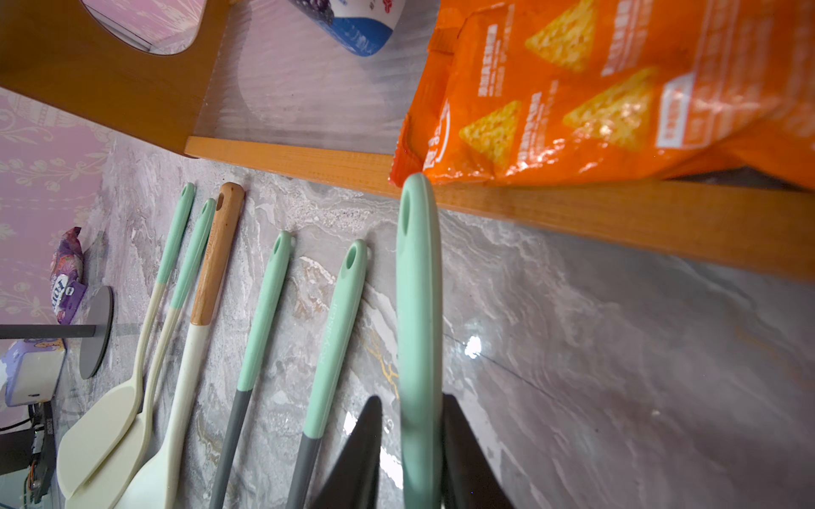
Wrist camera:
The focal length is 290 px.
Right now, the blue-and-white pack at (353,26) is 18 centimetres from the gripper tips.
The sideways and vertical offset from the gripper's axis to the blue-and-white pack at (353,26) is 3 centimetres to the left and 12 centimetres up.
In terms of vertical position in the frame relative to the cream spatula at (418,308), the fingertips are further down.
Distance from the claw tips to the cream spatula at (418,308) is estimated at 4 centimetres.
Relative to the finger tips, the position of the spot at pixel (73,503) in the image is lower.
